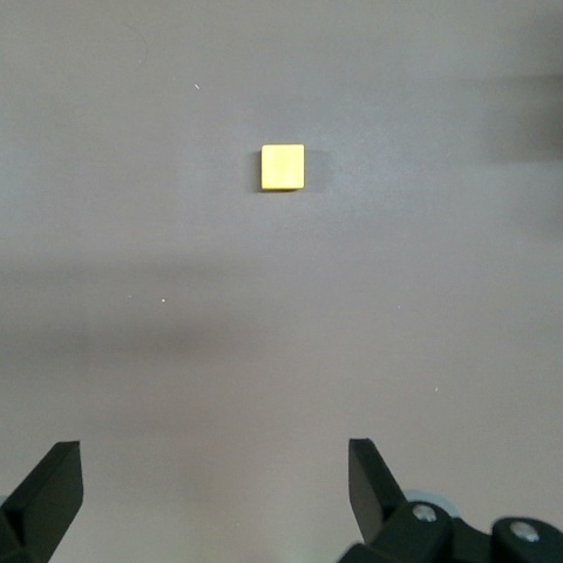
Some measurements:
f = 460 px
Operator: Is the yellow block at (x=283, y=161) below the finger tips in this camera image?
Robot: No.
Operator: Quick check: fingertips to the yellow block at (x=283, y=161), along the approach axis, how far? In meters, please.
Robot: 0.39 m more.
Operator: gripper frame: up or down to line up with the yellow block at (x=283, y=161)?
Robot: It's up in the gripper's frame.
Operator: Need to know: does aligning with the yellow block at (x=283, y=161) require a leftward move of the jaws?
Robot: No
